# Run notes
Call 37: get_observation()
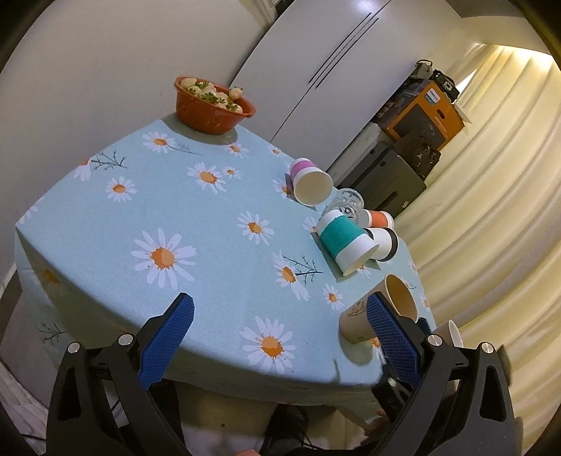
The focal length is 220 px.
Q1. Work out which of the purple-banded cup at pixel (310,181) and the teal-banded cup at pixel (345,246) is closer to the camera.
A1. the teal-banded cup

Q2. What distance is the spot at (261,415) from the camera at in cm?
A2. 44.8 cm

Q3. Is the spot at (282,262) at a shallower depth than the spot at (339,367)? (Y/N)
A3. N

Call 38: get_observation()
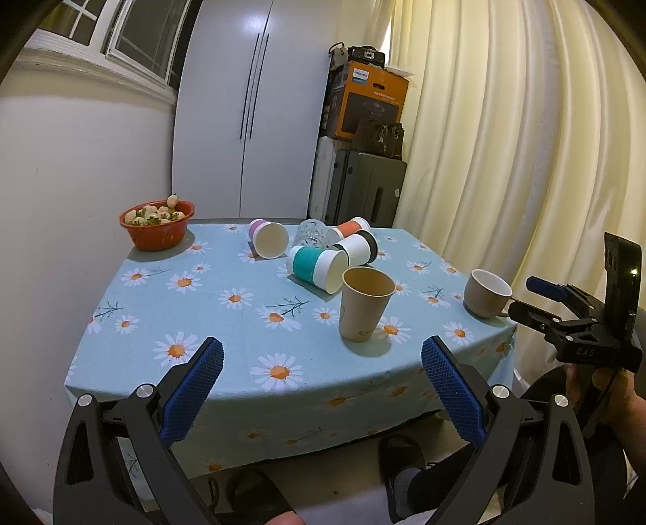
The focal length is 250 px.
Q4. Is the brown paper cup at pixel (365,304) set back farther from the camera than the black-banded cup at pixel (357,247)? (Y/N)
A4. N

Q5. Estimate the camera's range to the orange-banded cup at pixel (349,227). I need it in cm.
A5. 57.0 cm

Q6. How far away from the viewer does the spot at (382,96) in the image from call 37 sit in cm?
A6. 124.4 cm

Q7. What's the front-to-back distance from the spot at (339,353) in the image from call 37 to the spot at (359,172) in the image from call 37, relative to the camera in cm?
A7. 112.1 cm

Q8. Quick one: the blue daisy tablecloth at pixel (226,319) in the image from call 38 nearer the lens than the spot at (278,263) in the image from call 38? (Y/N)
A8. Y

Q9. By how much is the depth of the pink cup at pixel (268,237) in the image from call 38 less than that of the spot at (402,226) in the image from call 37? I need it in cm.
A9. 78.3 cm

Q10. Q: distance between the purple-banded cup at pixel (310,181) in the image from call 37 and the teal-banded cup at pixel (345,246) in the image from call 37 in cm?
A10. 13.8 cm

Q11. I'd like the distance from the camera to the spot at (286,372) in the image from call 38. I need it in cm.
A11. 27.3 cm

